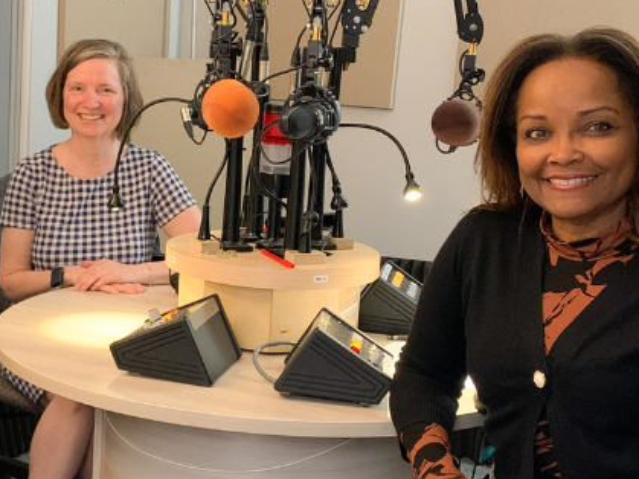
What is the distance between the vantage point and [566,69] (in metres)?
1.54

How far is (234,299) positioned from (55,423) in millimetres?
656

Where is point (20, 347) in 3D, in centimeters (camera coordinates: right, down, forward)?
(-54, 20, 191)

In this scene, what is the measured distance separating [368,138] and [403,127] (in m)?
0.14

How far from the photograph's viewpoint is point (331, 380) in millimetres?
1766

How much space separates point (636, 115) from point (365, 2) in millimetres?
596

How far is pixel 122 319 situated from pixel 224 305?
0.27m

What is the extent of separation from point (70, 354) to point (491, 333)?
2.45 feet

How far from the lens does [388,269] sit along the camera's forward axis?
232 cm

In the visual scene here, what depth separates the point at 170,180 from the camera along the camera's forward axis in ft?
9.18

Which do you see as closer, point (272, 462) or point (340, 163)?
point (272, 462)

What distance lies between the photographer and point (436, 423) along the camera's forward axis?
169 centimetres

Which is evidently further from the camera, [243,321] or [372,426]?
[243,321]

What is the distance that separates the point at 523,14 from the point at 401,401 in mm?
2287

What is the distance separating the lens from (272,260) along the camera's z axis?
6.55ft

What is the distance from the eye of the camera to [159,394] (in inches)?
67.5

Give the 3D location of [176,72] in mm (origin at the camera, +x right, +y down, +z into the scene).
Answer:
(-482, -561, 3628)

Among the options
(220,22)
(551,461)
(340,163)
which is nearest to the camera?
(551,461)

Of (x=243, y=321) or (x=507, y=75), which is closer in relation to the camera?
(x=507, y=75)

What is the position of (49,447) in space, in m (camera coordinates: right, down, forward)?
(-0.61, 0.47, 2.39)

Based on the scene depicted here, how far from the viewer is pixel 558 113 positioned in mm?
1531

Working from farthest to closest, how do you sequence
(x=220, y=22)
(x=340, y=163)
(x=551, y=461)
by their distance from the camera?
(x=340, y=163)
(x=220, y=22)
(x=551, y=461)

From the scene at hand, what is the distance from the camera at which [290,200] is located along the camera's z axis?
2.00m
